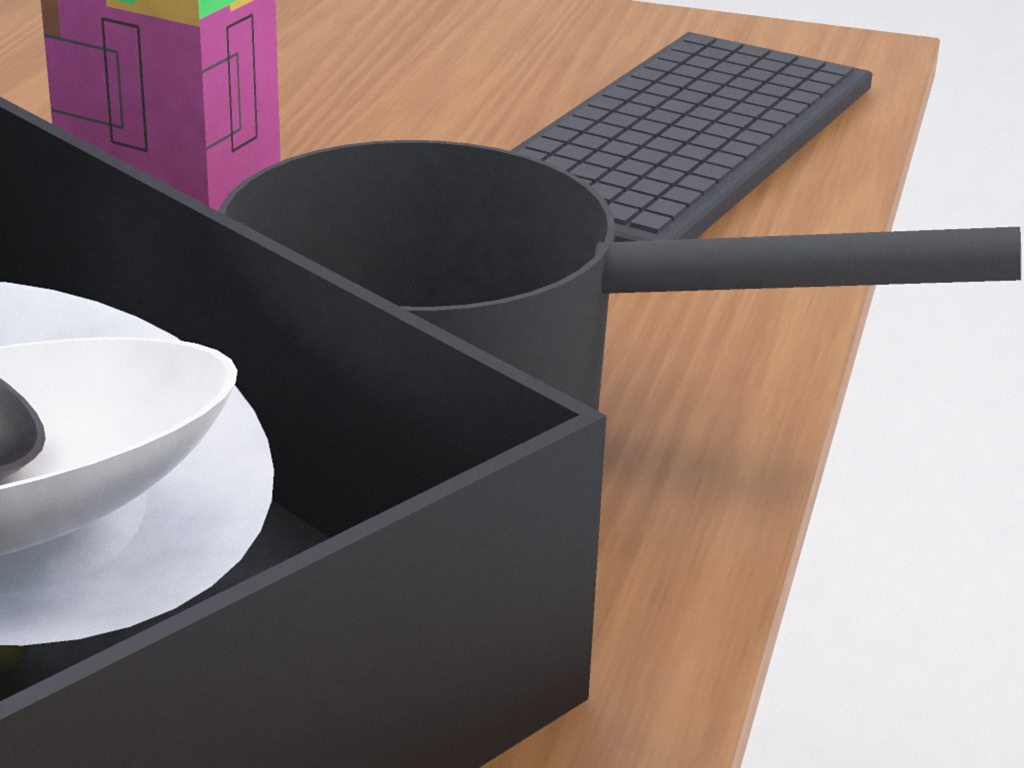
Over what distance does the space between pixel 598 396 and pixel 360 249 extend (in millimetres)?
144

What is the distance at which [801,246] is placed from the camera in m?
0.792

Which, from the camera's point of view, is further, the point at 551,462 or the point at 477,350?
the point at 477,350

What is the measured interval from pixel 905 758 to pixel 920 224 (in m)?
1.316

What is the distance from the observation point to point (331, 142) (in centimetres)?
114.4

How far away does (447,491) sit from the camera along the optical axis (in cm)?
60.6

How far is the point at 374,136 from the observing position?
1153mm

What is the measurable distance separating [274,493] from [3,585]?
0.558ft

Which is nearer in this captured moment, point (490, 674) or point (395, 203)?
point (490, 674)

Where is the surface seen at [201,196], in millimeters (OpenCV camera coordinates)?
(-153, -92, 962)

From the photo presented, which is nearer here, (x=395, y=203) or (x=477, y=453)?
(x=477, y=453)

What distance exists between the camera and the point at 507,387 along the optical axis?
671 millimetres

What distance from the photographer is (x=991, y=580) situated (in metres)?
2.282

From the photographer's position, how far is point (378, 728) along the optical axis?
625 mm

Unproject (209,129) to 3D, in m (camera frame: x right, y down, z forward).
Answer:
(-0.146, -0.123, 0.945)

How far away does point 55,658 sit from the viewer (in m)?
0.715

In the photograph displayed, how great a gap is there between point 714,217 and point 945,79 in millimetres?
2773
